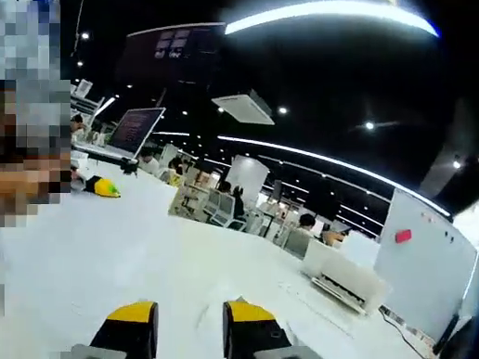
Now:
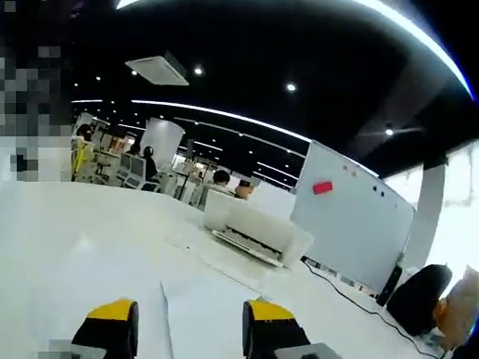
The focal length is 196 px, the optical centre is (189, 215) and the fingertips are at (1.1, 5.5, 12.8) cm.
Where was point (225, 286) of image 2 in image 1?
[326, 328]
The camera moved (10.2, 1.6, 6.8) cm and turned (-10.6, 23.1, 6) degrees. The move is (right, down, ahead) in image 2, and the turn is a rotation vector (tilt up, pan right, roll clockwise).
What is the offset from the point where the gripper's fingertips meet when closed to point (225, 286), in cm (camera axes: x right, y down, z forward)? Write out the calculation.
Match in image 1: (326, 328)
Lens distortion: too large to triangulate
Estimated depth ≈ 35.9 cm
Right of the camera ≈ 6.9 cm
Down from the camera ≈ 13.8 cm
From the fingertips = (right, down, depth) - fingertips = (6.9, 13.8, 35.9) - (1.1, 5.5, 12.8) = (5.8, 8.3, 23.1) cm
Would closing now pinch that exact spot? no
